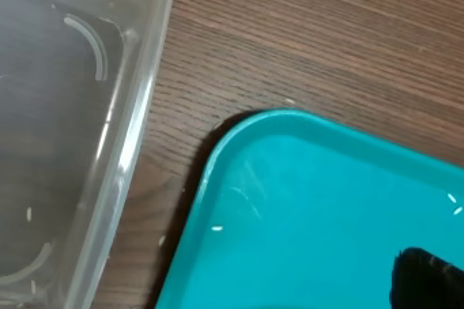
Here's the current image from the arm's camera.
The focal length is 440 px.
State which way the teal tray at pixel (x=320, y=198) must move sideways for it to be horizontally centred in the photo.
Left
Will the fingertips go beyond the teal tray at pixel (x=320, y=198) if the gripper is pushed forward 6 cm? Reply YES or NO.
NO
